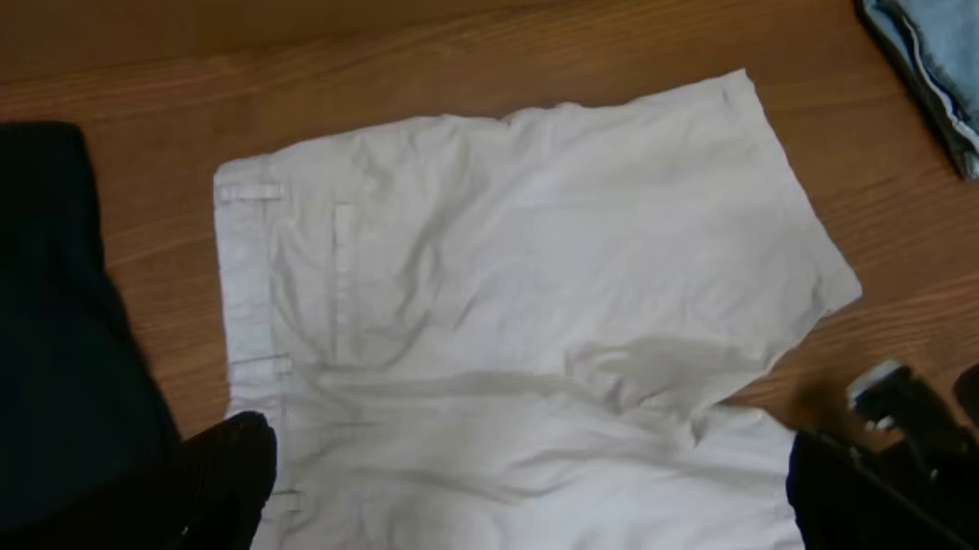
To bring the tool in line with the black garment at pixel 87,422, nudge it left.
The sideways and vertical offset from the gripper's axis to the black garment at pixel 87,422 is 32 cm to the left and 21 cm down.
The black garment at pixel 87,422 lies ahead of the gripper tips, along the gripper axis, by 22 cm.
